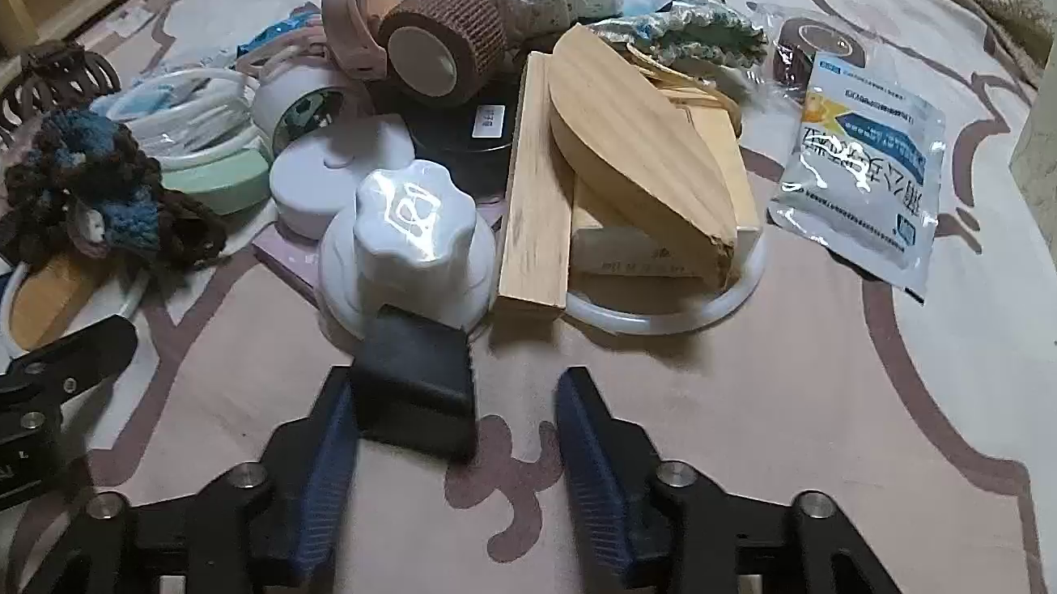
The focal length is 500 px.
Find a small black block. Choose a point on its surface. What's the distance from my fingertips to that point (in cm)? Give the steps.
Where the fingertips would meet: at (464, 392), depth: about 12.9 cm
Small black block: at (413, 373), depth: about 10.5 cm
Ahead = object depth - fingertip depth = 10.5 - 12.9 = -2.4 cm
Right of the fingertips: about -1.1 cm
Down from the fingertips: about -1.1 cm
Distance = sqrt(ahead^2 + right^2 + down^2) = sqrt((-2.4)^2 + (-1.1)^2 + (-1.1)^2) = 2.9 cm
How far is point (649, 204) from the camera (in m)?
0.112
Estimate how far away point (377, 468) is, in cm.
11.0
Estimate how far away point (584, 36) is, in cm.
14.7
